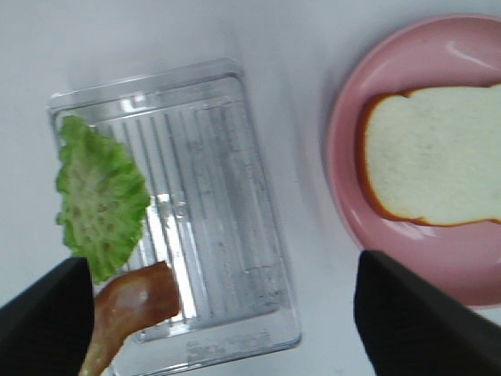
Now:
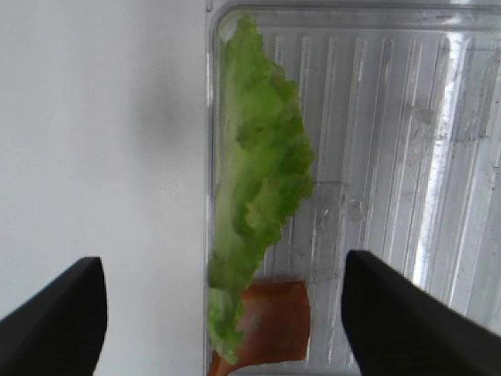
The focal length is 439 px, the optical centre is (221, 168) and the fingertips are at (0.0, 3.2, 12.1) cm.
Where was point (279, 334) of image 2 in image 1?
[158, 301]
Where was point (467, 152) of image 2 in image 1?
[227, 161]
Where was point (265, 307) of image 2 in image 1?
[146, 284]
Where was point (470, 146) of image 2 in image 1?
[228, 157]
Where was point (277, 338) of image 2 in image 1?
[158, 303]
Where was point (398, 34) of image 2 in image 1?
[168, 110]
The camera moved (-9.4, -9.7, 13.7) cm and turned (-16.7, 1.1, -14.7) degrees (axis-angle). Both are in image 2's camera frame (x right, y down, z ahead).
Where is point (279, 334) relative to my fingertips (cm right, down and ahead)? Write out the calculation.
Same point in image 1: (158, 301)
Lens distortion: small
With the camera's turn undone = (158, 301) rotated by (16.7, -1.1, 14.7) degrees = (137, 150)
Parallax in y = 150 - 334 = -184 px
Pixels from centre = 150 - 168 = -18 px
Depth = (focal length * move down - pixels from centre * move ahead) / parallax = (439 * (-9.7) - (-18) * 13.7) / (-184) = (-4258.3 - (-246.6)) / (-184) = -4011.7 / (-184) = 21.8 cm
Right of the camera = (x - centre x) * depth / focal length = (279 - 221) * 21.8 / 439 = 2.9 cm
Down from the camera = (y - centre y) * depth / focal length = (334 - 168) * 21.8 / 439 = 8.2 cm
From the fingertips = (right, down, depth) - fingertips = (2.9, 8.2, 21.8) - (0.0, 3.2, 12.1) = (2.9, 5.0, 9.7) cm
Between the fingers? no
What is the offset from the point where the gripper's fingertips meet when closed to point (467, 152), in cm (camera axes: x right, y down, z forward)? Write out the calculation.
Same point in image 1: (227, 161)
Lens distortion: small
With the camera's turn undone = (227, 161) rotated by (16.7, -1.1, 14.7) degrees = (237, 31)
Parallax in x = 237 - 467 = -230 px
Pixels from centre = 237 - 221 = 16 px
Depth = (focal length * move right - pixels from centre * move ahead) / parallax = (439 * (-9.4) - 16 * 13.7) / (-230) = (-4126.6 - 219.2) / (-230) = -4345.8 / (-230) = 18.9 cm
Right of the camera = (x - centre x) * depth / focal length = (467 - 221) * 18.9 / 439 = 10.6 cm
Down from the camera = (y - centre y) * depth / focal length = (152 - 168) * 18.9 / 439 = -0.7 cm
From the fingertips = (right, down, depth) - fingertips = (10.6, -0.7, 18.9) - (0.0, 3.2, 12.1) = (10.6, -3.9, 6.8) cm
Between the fingers? no
